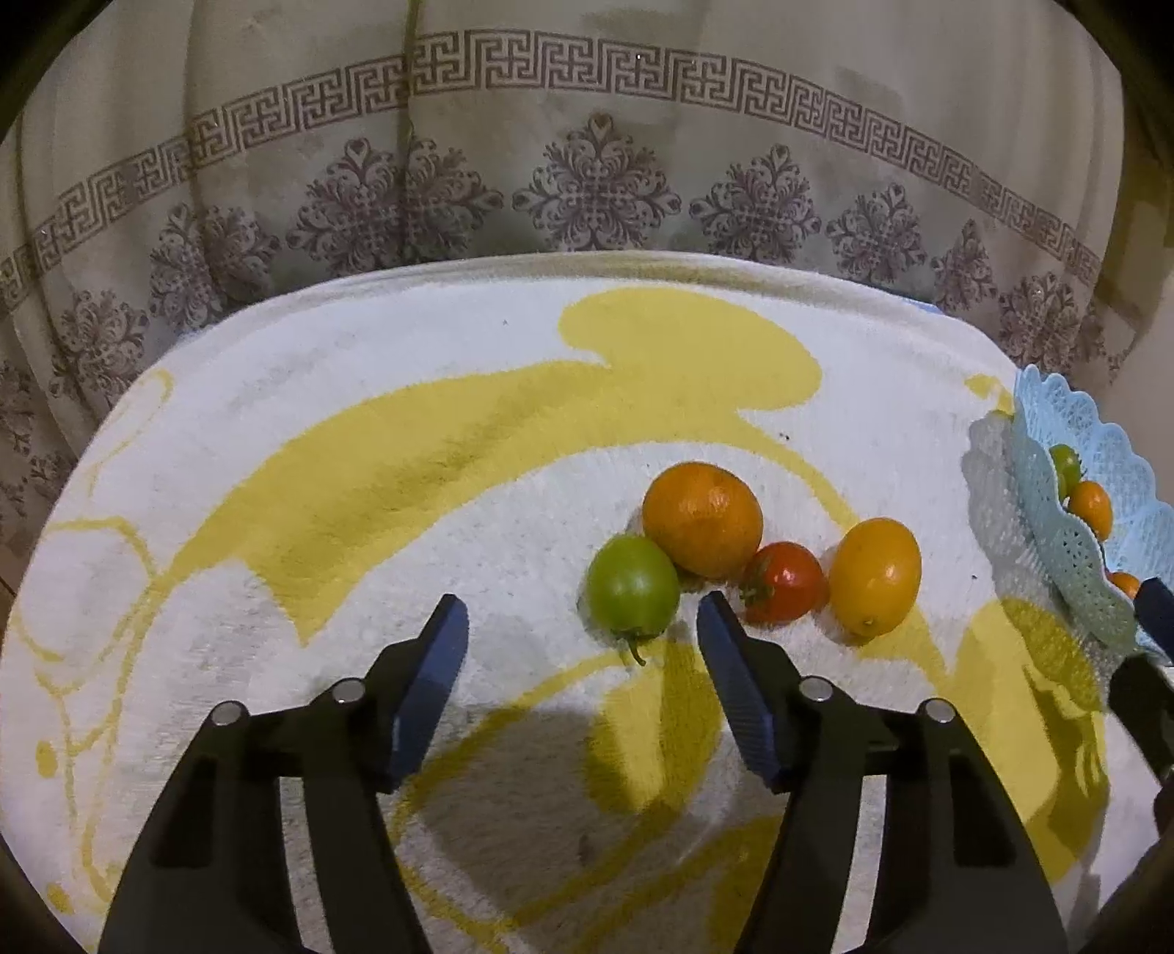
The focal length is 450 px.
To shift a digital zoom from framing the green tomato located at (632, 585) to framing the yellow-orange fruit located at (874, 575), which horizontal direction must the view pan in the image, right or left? right
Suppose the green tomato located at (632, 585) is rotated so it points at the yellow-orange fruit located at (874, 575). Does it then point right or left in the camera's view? right
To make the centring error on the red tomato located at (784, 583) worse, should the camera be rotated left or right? left
